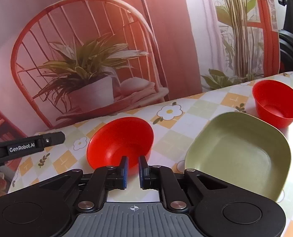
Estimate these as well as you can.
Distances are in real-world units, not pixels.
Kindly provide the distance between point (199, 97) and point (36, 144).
13.6 in
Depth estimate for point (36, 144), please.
5.8 in
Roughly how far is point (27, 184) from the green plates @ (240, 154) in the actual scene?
18.3 in
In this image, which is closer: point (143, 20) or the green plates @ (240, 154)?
the green plates @ (240, 154)
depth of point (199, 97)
14.3 in
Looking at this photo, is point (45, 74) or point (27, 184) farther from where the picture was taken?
point (45, 74)
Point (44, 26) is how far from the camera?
10.5 in
